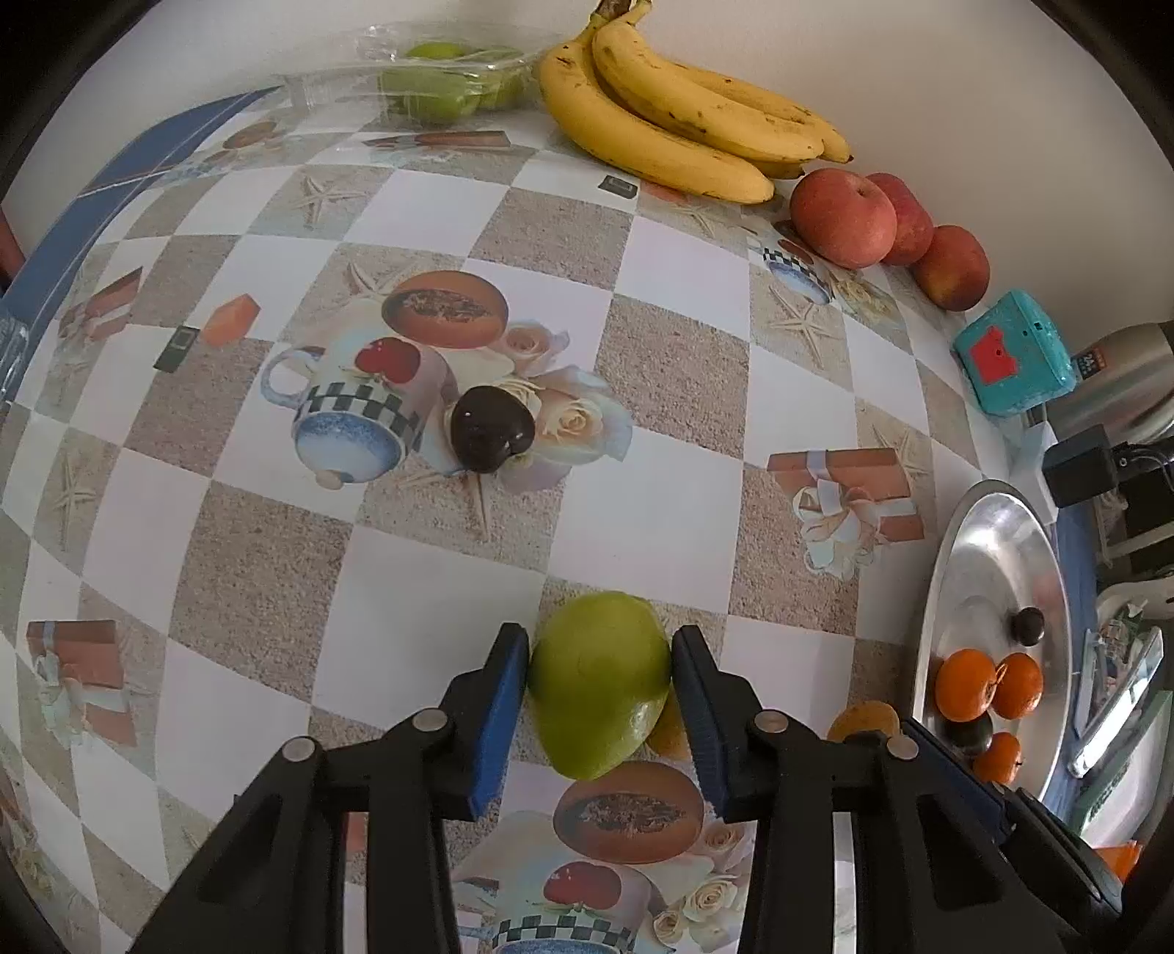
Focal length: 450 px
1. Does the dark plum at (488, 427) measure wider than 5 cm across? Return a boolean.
False
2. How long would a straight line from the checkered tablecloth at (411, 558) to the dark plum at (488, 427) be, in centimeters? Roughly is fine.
5 cm.
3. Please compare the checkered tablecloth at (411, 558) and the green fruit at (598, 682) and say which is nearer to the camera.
The green fruit.
